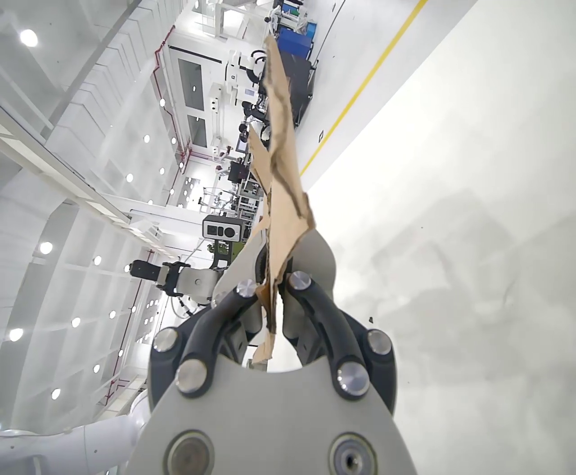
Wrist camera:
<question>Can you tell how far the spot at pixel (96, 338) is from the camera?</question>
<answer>~456.0 cm</answer>
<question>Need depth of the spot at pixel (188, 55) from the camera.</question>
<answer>~557.7 cm</answer>
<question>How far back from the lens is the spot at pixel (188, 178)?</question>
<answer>~676.9 cm</answer>
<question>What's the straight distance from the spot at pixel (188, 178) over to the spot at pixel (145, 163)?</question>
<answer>~129.0 cm</answer>
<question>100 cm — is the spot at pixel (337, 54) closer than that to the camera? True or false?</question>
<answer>False</answer>
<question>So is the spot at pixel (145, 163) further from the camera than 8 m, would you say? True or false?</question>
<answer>False</answer>
